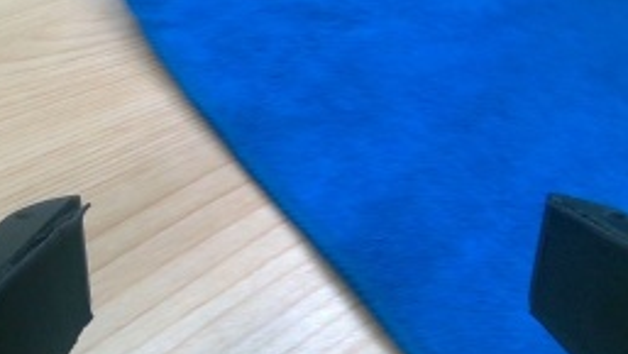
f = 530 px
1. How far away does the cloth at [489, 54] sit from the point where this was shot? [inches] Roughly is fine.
approx. 9 in
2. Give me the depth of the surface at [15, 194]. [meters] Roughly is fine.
approx. 0.16 m
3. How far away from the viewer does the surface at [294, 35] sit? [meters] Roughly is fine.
approx. 0.23 m
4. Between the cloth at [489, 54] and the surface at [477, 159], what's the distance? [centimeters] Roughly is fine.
approx. 6 cm
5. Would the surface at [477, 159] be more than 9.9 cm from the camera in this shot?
yes
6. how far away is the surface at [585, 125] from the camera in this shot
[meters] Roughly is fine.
approx. 0.22 m
